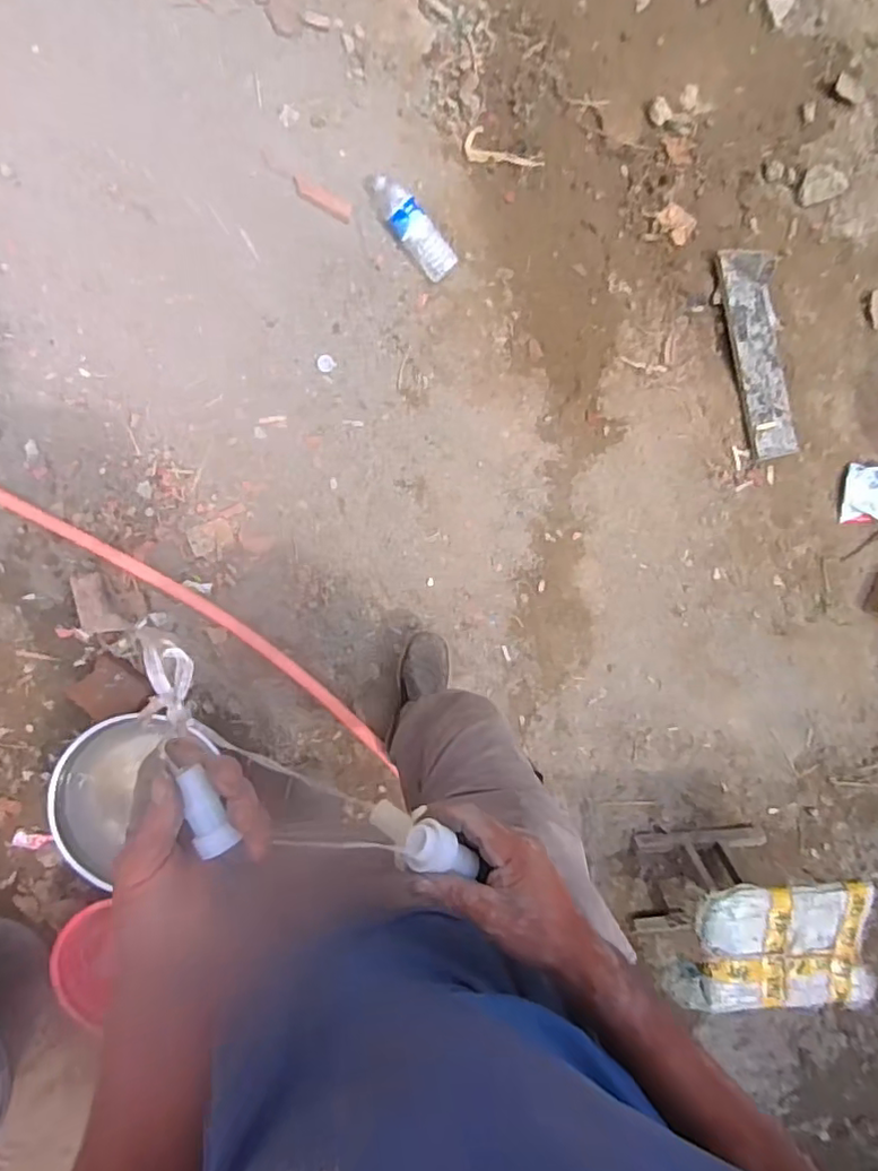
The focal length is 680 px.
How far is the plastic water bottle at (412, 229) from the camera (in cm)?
130.9
